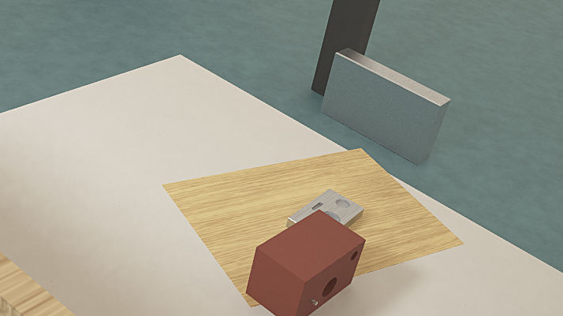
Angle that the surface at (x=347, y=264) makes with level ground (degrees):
90
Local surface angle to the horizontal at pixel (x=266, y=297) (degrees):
90
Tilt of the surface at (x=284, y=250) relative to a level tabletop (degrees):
0
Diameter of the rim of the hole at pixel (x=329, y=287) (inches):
1.1
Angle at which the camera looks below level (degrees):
32
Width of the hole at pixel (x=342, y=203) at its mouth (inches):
0.8
